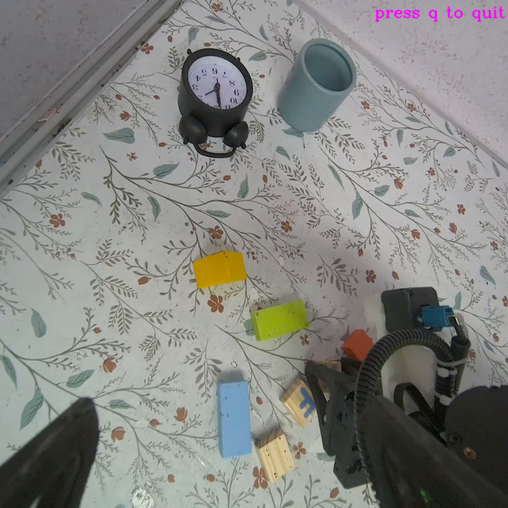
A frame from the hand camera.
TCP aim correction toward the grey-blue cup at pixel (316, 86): 10 centimetres to the right, 10 centimetres up.
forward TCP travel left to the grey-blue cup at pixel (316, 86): 31 centimetres.
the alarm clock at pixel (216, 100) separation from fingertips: 33 centimetres.
